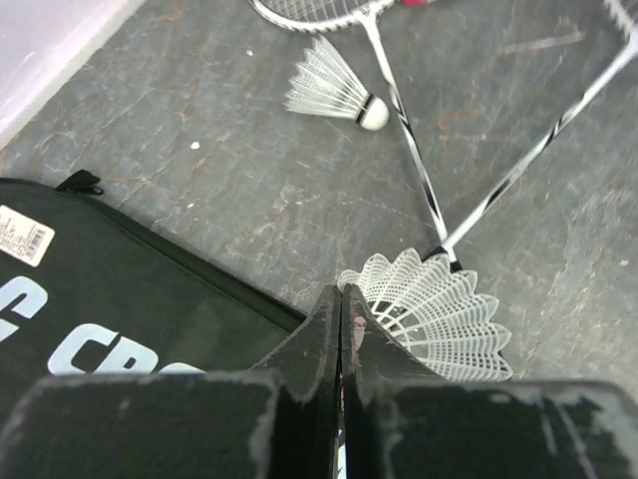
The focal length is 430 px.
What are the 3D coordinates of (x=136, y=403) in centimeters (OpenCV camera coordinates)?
(-1.4, 1.2, 3.3)

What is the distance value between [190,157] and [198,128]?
1.09 inches

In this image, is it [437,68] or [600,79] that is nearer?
[600,79]

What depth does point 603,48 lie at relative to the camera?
13.09 inches

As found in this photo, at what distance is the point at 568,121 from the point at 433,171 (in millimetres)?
106

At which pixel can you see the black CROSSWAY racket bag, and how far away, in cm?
(38, 288), 37.9 cm

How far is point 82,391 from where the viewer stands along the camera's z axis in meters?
0.034

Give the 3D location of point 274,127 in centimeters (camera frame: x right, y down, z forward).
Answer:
(-3.8, -9.9, 38.4)

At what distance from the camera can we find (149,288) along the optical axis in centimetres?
36.5

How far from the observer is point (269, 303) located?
0.354m

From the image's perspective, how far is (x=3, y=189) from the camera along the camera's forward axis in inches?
15.90

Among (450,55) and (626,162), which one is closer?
(626,162)

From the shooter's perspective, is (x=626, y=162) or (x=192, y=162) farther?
(x=192, y=162)

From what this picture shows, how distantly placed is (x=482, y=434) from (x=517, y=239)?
33.2 centimetres

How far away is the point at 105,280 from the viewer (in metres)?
0.371

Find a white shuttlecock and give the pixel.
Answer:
(442, 325)

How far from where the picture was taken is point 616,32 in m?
0.332

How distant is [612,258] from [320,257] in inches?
8.93

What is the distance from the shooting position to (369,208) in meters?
0.357
